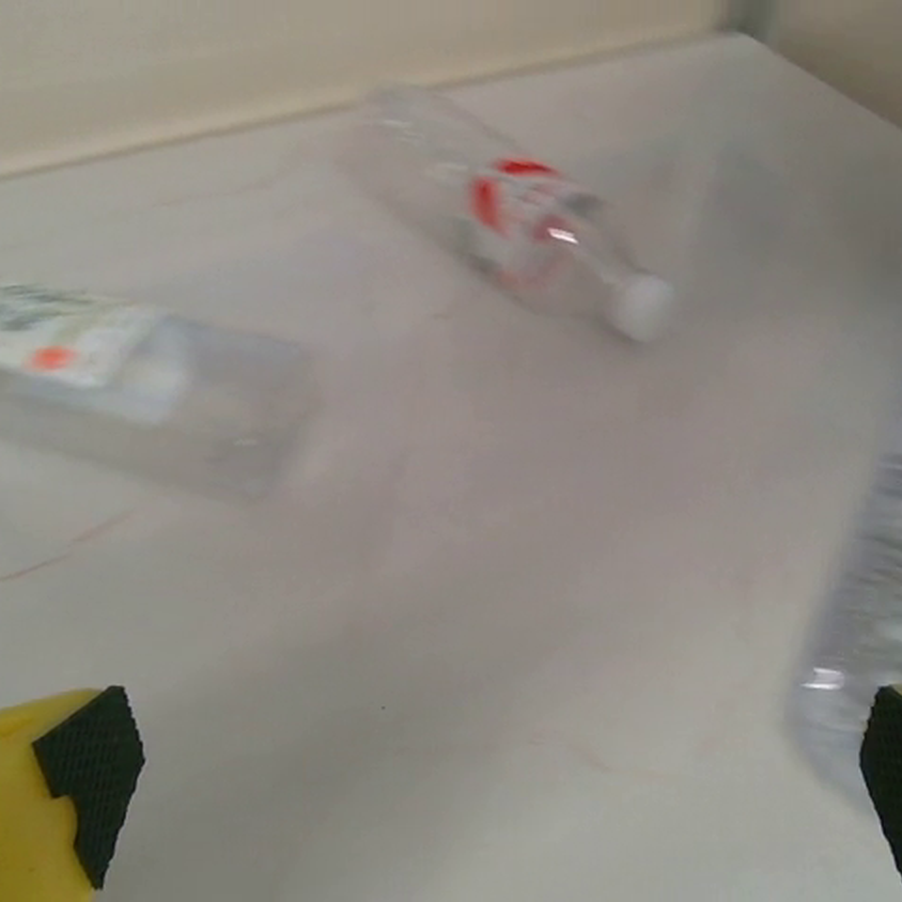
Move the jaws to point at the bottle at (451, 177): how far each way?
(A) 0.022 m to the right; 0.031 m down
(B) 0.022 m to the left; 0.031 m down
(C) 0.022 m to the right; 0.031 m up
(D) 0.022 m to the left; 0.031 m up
D

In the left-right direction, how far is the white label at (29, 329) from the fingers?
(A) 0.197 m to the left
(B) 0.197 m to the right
A

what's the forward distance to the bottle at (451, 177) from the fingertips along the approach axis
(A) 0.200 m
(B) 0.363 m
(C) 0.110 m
B

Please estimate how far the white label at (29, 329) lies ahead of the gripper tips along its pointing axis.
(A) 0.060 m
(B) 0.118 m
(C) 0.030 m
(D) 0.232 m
D

